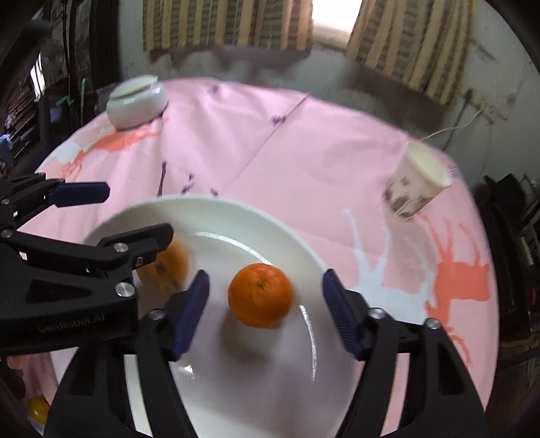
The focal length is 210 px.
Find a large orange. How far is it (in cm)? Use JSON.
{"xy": [261, 294], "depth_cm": 12.6}
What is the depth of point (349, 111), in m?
0.391
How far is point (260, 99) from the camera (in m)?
0.383
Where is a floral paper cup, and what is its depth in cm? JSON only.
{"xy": [421, 177], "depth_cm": 17.0}
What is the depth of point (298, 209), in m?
0.226
